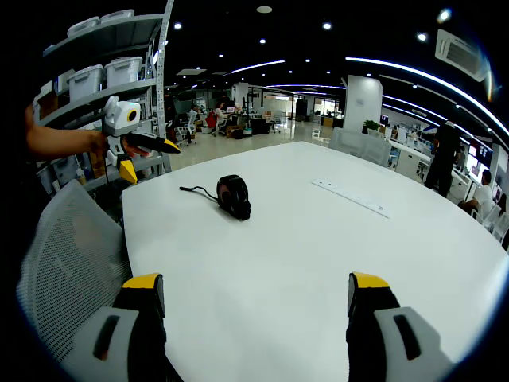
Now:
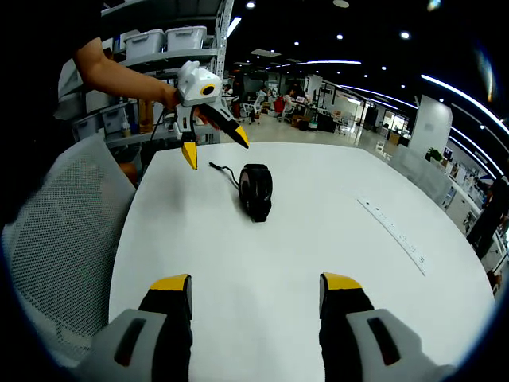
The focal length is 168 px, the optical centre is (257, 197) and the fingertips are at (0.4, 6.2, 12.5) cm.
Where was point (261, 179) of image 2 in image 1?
[238, 185]
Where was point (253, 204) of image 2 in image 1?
[236, 208]
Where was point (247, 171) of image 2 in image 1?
[224, 183]
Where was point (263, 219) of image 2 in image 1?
[248, 217]
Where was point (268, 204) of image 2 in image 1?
[248, 204]
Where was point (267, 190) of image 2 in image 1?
[245, 193]
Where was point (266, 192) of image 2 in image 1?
[245, 195]
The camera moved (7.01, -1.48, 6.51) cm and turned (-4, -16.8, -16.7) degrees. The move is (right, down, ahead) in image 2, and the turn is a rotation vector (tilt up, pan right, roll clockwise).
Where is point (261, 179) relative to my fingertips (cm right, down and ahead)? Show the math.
Same point in image 1: (238, 185)
Lens distortion: small
With the camera's turn undone = (238, 185) rotated by (4, 16.8, 16.7) degrees = (293, 175)
Shift in x = 293 - 261 = 32 px
Pixels from centre = 293 - 257 = 36 px
Depth = (focal length × move right - pixels from centre × move ahead) / shift = (168 × 7.01 - 36 × 6.51) / 32 = (1177.68 - 234.36) / 32 = 943.32 / 32 = 29.5 cm
Right of the camera = (x - centre x) × depth / focal length = (261 - 257) × 29.5 / 168 = 0.7 cm
Down from the camera = (y - centre y) × depth / focal length = (179 - 197) × 29.5 / 168 = -3.2 cm
Offset = (right, down, depth) - fingertips = (0.7, -3.2, 29.5) - (0.4, 6.2, 12.5) = (0.3, -9.4, 17.0) cm
Between the fingers? no
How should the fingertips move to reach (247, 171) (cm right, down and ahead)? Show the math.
Same point in image 1: (224, 183)
Lens distortion: small
With the camera's turn undone = (224, 183) rotated by (4, 16.8, 16.7) degrees = (280, 170)
Shift in x = 280 - 247 = 33 px
Pixels from centre = 280 - 257 = 23 px
Depth = (focal length × move right - pixels from centre × move ahead) / shift = (168 × 7.01 - 23 × 6.51) / 33 = (1177.68 - 149.73) / 33 = 1027.95 / 33 = 31.2 cm
Right of the camera = (x - centre x) × depth / focal length = (247 - 257) × 31.2 / 168 = -1.9 cm
Down from the camera = (y - centre y) × depth / focal length = (171 - 197) × 31.2 / 168 = -4.8 cm
Offset = (right, down, depth) - fingertips = (-1.9, -4.8, 31.2) - (0.4, 6.2, 12.5) = (-2.3, -11.0, 18.7) cm
Between the fingers? no
